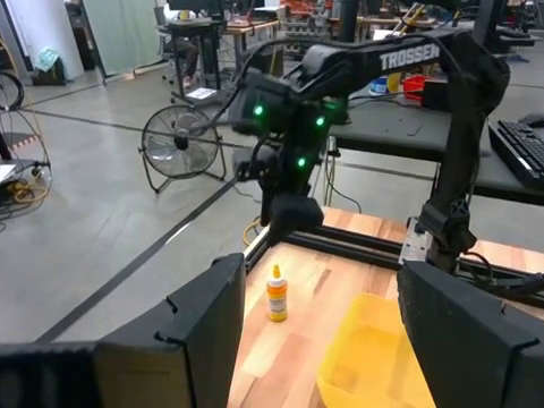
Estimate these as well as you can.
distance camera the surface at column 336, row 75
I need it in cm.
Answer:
42.8 centimetres
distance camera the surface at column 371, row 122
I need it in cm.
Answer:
108.1 centimetres
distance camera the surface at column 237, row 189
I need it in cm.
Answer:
284.3 centimetres
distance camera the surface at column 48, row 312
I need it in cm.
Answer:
186.6 centimetres
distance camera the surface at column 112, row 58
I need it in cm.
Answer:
524.3 centimetres
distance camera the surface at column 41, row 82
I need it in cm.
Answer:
539.5 centimetres
